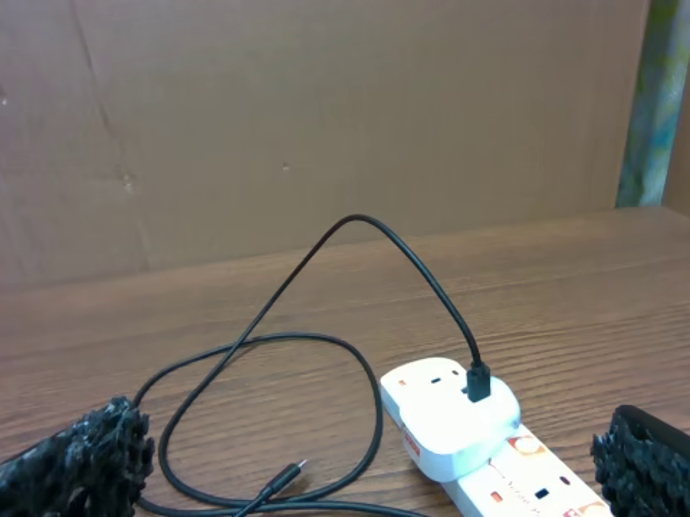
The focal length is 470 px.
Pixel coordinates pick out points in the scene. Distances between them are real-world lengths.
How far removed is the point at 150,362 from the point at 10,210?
0.999ft

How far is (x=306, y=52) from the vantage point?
54.6 cm

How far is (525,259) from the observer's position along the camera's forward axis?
1.796 ft

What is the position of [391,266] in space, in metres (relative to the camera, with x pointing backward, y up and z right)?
(-0.567, -0.010, 0.058)

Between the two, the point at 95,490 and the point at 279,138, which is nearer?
the point at 95,490

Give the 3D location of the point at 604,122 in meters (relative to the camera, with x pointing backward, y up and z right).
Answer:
(-0.612, 0.187, 0.358)

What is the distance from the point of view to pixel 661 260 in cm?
50.9

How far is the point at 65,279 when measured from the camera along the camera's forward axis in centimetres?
62.5

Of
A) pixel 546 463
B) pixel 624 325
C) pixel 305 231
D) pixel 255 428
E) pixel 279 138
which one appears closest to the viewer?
pixel 546 463

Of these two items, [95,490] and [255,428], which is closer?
[95,490]

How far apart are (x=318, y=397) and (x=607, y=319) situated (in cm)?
27.8

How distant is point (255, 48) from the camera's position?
21.27 inches

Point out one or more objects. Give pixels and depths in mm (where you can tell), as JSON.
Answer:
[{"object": "white adapter", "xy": [452, 417], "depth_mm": 266}, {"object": "cable", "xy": [357, 219]}]

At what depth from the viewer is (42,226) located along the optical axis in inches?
23.50

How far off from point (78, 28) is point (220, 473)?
0.484 meters

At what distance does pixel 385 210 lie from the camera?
631 mm

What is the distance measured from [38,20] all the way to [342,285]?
16.81 inches

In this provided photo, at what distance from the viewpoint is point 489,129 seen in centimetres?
60.1
